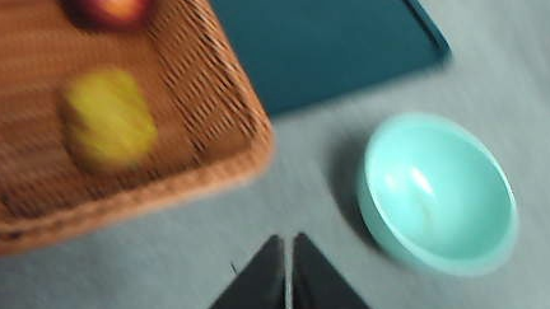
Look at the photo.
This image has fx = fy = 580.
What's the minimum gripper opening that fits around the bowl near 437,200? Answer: Roughly 12.2 cm.
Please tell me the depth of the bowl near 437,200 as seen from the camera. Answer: Roughly 47.5 cm.
